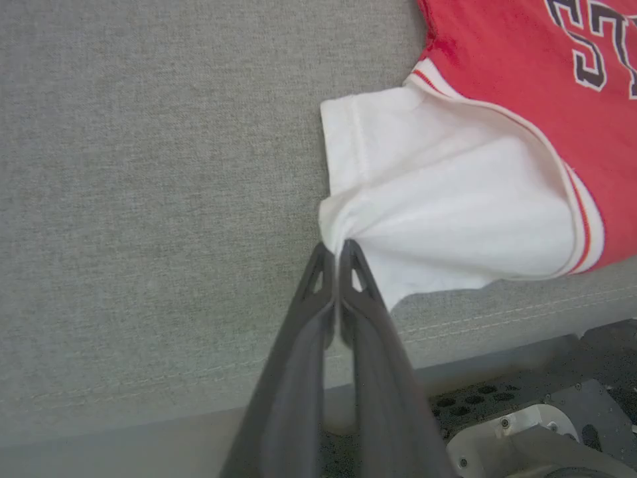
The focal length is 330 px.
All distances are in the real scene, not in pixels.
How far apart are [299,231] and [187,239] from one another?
2.01 inches

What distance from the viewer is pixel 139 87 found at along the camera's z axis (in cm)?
14.7

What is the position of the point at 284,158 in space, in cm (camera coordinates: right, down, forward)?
(-1.6, -3.9, 15.4)

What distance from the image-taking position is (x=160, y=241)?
0.480 feet

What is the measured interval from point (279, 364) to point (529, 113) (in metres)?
0.181

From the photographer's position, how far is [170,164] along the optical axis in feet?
0.484

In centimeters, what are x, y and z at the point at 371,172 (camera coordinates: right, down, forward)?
(2.5, -3.2, 15.2)

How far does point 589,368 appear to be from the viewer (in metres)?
0.427

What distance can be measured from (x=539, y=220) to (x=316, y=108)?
0.388 ft

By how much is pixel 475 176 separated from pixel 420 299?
6.8cm

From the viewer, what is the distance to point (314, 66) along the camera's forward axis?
158 mm

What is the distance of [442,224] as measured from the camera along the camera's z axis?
5.44 inches

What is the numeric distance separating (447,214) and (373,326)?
0.277 ft

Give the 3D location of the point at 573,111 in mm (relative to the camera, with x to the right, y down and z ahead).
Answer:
(144, -72, 173)

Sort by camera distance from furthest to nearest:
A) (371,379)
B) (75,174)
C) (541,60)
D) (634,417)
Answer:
(634,417), (541,60), (75,174), (371,379)

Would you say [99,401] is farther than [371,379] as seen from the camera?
Yes

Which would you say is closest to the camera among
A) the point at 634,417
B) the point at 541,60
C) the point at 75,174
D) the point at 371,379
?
the point at 371,379

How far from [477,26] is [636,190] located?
4.99 inches

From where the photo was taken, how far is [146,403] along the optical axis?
148mm

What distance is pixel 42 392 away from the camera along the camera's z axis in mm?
139

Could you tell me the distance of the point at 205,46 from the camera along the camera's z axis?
0.152 metres

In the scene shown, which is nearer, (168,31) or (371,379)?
(371,379)

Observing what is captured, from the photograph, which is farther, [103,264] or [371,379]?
[103,264]
